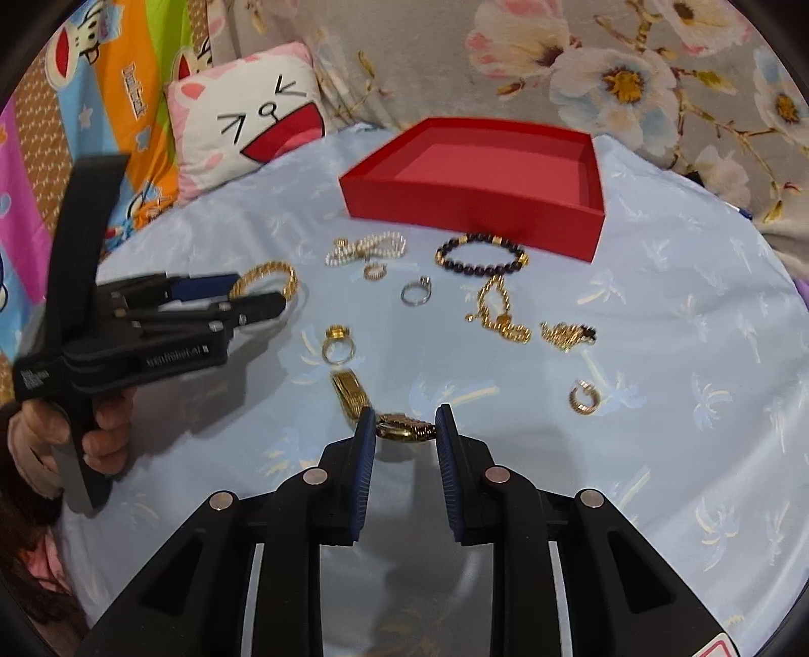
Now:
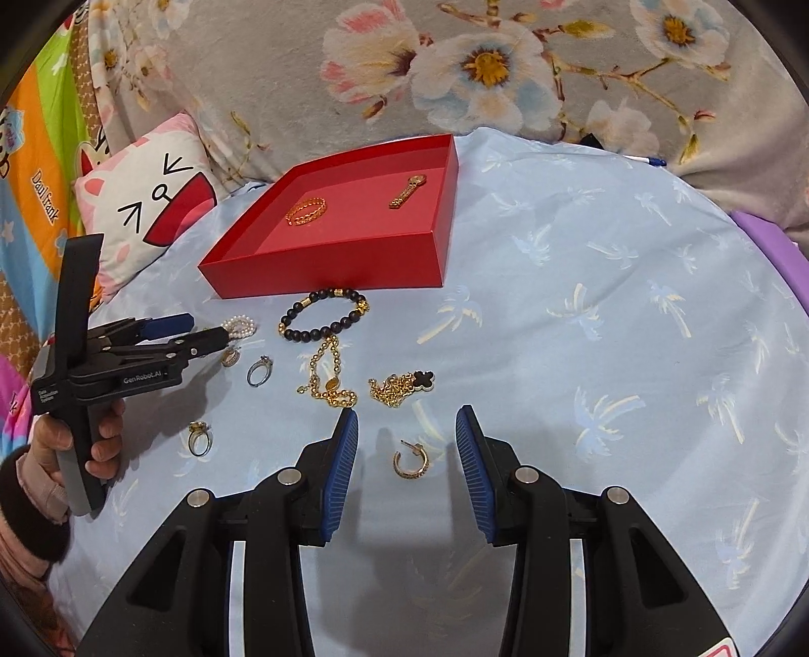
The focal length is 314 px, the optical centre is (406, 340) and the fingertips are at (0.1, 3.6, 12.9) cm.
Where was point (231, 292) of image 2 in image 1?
[367, 212]
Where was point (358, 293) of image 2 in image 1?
[517, 246]
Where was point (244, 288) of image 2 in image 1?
[384, 212]
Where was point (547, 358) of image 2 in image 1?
[673, 343]
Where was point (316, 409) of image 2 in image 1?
[487, 339]
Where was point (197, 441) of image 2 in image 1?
[332, 347]
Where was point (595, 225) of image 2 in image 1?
[699, 252]
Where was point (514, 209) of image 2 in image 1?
[639, 218]
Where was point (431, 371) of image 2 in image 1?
[594, 328]
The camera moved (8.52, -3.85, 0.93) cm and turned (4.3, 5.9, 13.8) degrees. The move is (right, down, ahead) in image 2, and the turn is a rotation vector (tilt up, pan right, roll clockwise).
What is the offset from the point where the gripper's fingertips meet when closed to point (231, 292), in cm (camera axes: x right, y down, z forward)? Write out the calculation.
In image 1: (367, 212)
Lens distortion: too large to triangulate
Depth ≈ 28.3 cm
Right of the camera ≈ -17.8 cm
Down from the camera ≈ -4.9 cm
Offset = (right, down, depth) - fingertips = (-17.8, -4.9, 28.3) - (0.1, 3.6, 12.9) = (-17.9, -8.5, 15.4) cm
Between the fingers? no
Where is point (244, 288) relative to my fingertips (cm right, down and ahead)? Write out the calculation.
In image 1: (384, 212)
Lens distortion: too large to triangulate
Depth ≈ 27.4 cm
Right of the camera ≈ -15.8 cm
Down from the camera ≈ -5.1 cm
Offset = (right, down, depth) - fingertips = (-15.8, -5.1, 27.4) - (0.1, 3.6, 12.9) = (-15.9, -8.7, 14.5) cm
Between the fingers? no
